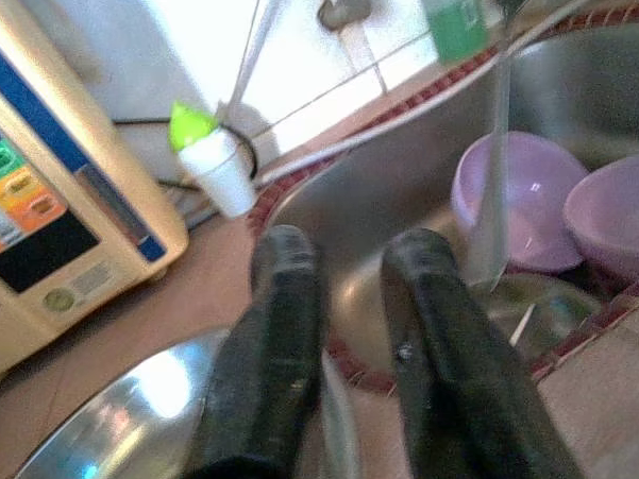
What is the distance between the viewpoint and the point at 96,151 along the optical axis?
0.311 meters

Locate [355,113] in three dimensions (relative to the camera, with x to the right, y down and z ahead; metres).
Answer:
(0.045, -0.158, 0.531)

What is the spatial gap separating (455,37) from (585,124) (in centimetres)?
18.2

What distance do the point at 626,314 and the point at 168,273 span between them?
1.125ft

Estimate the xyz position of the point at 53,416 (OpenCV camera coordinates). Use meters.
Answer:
(-0.180, 0.120, 0.289)

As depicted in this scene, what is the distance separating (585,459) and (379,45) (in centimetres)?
50.1

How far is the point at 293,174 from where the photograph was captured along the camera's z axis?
1.501ft

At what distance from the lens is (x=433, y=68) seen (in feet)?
1.766

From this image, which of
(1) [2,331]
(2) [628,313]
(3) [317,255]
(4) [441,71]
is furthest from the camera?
(4) [441,71]

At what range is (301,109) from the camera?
519 millimetres

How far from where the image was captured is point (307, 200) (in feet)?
1.460

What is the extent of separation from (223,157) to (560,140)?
0.395m

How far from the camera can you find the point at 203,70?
1.528ft

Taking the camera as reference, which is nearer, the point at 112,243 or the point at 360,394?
the point at 360,394

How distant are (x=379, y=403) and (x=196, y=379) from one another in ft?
0.327

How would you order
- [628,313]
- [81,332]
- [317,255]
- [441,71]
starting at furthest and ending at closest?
[441,71] → [81,332] → [628,313] → [317,255]

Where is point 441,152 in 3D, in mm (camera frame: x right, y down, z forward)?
(139, -99, 484)

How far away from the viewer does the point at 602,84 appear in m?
0.455

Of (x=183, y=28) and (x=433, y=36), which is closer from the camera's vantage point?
(x=183, y=28)

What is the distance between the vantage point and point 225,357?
67mm

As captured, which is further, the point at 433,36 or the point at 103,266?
the point at 433,36

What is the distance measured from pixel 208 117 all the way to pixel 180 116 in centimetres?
2.6

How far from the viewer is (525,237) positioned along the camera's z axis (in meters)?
0.384
